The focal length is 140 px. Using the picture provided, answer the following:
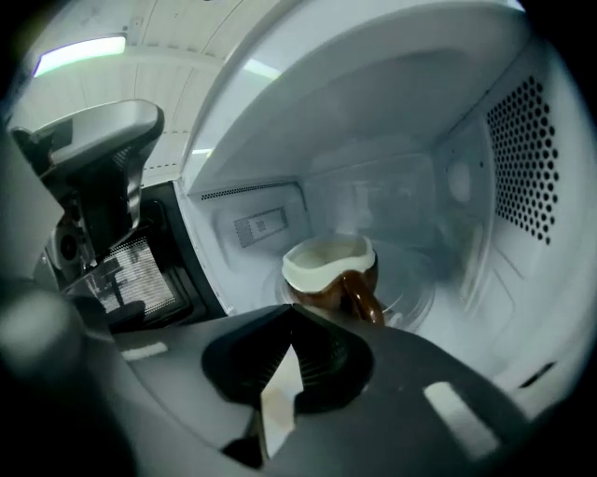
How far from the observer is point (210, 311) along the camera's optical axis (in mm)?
195

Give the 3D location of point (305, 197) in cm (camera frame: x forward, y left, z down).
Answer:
(35.6, -2.7, -10.0)

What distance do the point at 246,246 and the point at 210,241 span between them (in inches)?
3.12

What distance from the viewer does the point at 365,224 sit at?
0.297 metres

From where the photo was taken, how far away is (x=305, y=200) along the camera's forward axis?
361mm

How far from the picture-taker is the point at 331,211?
333 mm

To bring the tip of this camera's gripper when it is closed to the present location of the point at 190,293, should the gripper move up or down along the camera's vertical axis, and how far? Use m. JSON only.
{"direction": "down", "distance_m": 0.035}

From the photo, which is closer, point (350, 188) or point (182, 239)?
point (182, 239)

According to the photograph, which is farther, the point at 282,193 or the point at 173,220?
the point at 282,193

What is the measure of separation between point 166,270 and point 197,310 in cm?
7.8

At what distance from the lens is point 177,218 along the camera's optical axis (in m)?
0.163

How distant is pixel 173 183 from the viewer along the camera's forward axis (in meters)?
0.154

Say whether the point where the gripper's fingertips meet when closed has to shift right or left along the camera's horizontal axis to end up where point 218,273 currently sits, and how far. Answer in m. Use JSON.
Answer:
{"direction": "left", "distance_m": 0.112}

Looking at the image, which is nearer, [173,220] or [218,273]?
[173,220]

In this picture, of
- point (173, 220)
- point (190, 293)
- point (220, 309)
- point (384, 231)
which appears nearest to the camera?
point (173, 220)

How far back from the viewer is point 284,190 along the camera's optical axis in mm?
310

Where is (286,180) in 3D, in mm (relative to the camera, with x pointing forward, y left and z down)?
(304, 19, -125)

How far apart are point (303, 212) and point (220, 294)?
0.266 metres

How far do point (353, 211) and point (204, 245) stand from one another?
295mm

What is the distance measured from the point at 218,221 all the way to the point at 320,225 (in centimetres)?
24.8

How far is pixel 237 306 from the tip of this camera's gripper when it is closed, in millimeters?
160

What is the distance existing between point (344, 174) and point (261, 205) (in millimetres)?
185

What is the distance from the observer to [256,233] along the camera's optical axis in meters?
0.280

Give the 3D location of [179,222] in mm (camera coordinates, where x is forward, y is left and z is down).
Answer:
(164, 161, -19)

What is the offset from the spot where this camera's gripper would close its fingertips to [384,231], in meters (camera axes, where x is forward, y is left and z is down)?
(0.170, -0.201, -0.062)

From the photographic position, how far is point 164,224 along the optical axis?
15.3 cm

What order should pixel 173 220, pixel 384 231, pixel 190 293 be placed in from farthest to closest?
pixel 384 231 > pixel 190 293 > pixel 173 220
